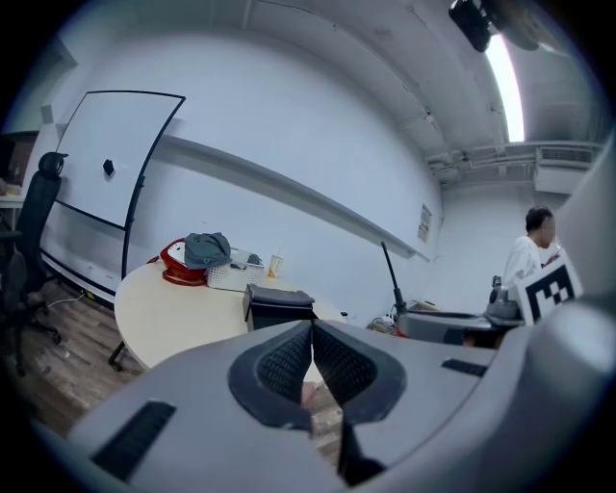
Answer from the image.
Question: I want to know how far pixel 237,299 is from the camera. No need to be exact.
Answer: 54 cm

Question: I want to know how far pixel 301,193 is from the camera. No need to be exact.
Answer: 120 cm

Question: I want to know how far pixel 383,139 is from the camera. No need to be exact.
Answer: 138 cm

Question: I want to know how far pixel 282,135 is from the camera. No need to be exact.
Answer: 93 cm

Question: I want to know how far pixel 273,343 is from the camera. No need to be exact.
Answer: 7 cm

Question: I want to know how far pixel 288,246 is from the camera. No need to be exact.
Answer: 122 cm

